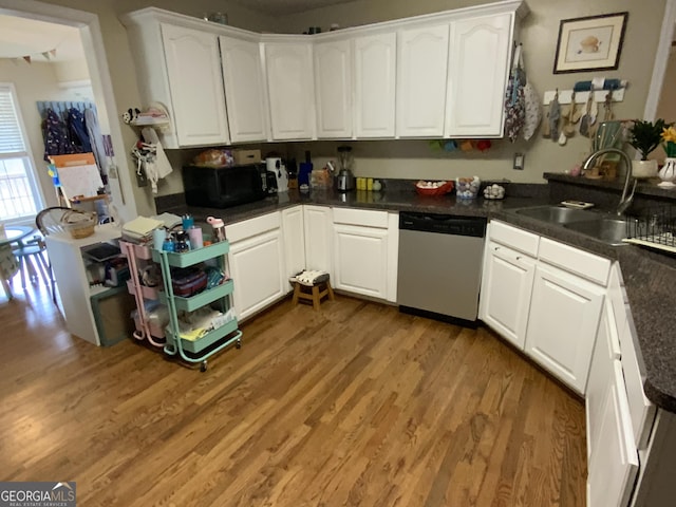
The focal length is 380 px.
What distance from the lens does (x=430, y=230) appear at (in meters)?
2.74

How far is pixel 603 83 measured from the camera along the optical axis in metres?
2.53

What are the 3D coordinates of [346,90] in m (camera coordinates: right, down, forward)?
(0.07, -1.35, 3.12)

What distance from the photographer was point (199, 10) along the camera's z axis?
297 centimetres

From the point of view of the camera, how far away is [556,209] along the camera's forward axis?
2.54m

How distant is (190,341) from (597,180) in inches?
111

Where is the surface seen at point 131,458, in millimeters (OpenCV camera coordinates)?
(-964, 959, 1760)

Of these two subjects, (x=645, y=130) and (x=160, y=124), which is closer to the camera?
(x=645, y=130)

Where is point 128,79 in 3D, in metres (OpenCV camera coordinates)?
(-1.44, -1.19, 2.58)

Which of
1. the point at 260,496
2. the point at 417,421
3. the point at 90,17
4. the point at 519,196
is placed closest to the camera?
the point at 260,496

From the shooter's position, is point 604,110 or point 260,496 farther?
point 604,110

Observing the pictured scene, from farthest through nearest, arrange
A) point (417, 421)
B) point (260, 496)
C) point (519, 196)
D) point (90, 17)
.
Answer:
point (519, 196)
point (90, 17)
point (417, 421)
point (260, 496)

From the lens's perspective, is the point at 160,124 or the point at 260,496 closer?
the point at 260,496

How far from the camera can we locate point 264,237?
2.93m

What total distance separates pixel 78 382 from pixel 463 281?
8.49 feet

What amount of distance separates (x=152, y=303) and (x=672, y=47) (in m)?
3.82

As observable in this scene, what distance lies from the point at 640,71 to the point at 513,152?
34.2 inches

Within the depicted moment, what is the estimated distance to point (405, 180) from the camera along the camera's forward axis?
342 cm

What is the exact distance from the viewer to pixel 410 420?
6.46 ft

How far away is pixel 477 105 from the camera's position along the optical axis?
8.88ft

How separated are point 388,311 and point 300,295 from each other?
30.1 inches

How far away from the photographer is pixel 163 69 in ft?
8.08

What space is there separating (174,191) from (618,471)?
3020mm
